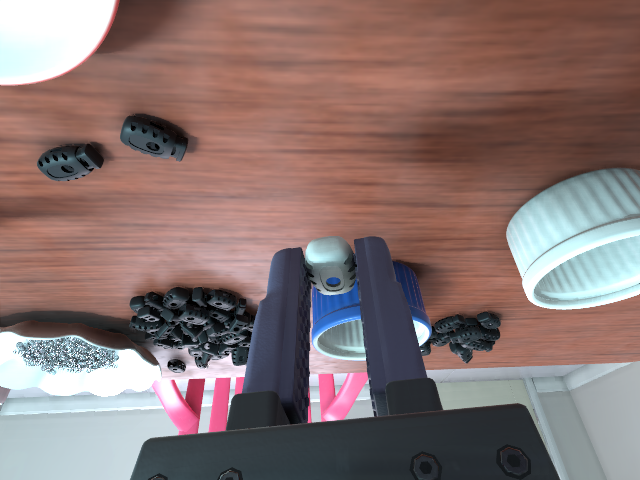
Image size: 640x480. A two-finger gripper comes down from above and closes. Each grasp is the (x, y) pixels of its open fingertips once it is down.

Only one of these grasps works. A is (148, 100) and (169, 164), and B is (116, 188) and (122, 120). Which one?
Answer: A

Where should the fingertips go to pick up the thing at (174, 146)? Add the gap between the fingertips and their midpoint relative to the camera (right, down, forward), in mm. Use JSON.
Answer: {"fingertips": [[152, 161], [161, 100]], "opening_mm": 38, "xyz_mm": [-76, -50, 175]}

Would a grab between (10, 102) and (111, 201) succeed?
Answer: Yes

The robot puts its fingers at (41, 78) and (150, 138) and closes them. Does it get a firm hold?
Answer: No

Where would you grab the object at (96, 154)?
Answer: [[47, 126], [96, 185]]

